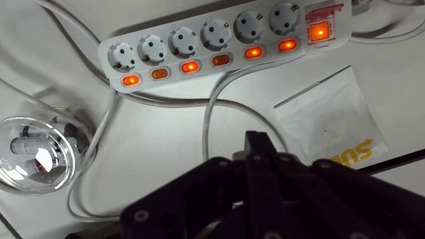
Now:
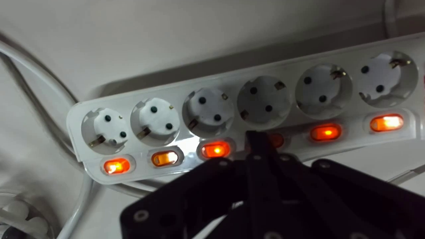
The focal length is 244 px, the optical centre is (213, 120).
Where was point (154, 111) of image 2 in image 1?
[151, 45]
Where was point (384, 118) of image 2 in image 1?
[285, 42]
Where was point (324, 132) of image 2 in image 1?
[252, 52]
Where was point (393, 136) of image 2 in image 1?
[292, 53]
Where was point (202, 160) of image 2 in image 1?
[182, 74]
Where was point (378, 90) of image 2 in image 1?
[285, 26]
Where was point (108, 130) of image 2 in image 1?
[123, 59]
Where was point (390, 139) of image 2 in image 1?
[290, 55]
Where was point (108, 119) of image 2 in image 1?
[122, 52]
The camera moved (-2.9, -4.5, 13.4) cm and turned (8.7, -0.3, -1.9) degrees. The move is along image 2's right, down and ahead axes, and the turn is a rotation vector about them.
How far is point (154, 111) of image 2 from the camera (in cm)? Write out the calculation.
Match in image 1: (151, 45)
Lens distortion: small
Corrected for the turn = (151, 45) rotated by (-8.7, 0.3, 1.9) degrees = (156, 82)
Shift in y = 82 - 111 = -29 px
Pixels from centre = 82 - 120 = -38 px
Depth = (focal length * move down - pixels from centre * move ahead) / shift = (244 * (-4.5) - (-38) * 13.4) / (-29) = (-1098 - (-509.2)) / (-29) = -588.8 / (-29) = 20.3 cm
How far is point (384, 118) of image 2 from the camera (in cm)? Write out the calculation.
Match in image 1: (285, 42)
Lens distortion: small
Corrected for the turn = (285, 42) rotated by (-8.7, 0.3, 1.9) degrees = (286, 83)
Shift in x = 286 - 384 = -98 px
Pixels from centre = 286 - 213 = 73 px
Depth = (focal length * move right - pixels from centre * move ahead) / shift = (244 * (-2.9) - 73 * 13.4) / (-98) = (-707.6 - 978.2) / (-98) = -1685.8 / (-98) = 17.2 cm
